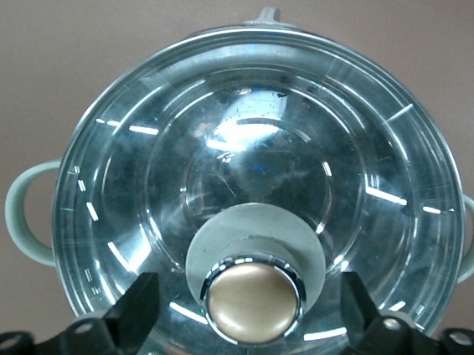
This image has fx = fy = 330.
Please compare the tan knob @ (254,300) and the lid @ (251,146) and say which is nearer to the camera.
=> Closer: the tan knob
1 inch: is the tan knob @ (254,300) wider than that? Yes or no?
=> Yes
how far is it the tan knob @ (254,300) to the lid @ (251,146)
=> Looks like 95 millimetres.
